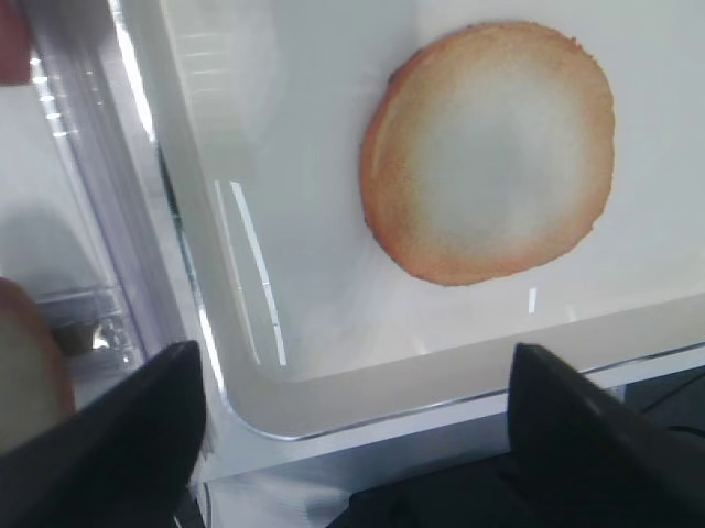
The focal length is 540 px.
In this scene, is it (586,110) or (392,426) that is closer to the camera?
(586,110)

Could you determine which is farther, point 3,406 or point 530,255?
point 530,255

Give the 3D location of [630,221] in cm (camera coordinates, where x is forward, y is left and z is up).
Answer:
(23.4, -11.9, 0.8)

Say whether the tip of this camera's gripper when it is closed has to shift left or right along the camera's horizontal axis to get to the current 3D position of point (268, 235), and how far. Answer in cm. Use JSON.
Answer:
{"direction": "left", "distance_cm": 3.4}

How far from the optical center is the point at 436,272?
20.7cm

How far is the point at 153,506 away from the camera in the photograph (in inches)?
3.71

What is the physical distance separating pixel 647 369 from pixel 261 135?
19.5cm

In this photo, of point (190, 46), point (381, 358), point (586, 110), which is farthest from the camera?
point (381, 358)

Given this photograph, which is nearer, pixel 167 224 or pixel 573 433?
pixel 573 433

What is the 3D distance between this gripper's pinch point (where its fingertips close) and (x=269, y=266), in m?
0.096

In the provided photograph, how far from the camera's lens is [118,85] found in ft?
0.573

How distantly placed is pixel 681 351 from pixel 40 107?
0.883 ft

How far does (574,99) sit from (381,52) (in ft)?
0.229

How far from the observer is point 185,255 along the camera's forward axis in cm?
20.0

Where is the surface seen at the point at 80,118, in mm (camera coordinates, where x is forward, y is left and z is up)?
(176, 88, 39)

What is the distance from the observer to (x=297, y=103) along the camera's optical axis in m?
0.188

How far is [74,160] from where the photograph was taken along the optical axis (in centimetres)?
18.1

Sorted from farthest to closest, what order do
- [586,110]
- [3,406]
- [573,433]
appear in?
[586,110] → [3,406] → [573,433]

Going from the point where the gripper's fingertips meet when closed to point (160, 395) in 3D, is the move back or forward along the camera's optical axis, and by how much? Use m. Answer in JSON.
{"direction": "back", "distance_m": 0.025}

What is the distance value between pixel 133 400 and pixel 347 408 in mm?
145

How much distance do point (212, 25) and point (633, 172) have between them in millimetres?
173

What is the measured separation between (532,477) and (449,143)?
0.115 meters

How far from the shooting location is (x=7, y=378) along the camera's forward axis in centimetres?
15.4

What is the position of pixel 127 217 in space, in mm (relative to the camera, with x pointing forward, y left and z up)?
(191, 80, 8)

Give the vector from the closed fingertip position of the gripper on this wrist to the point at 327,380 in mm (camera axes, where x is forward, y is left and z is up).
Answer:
(113, 12, -33)

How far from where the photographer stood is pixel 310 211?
0.669ft

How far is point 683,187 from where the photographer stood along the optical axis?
23.2 cm
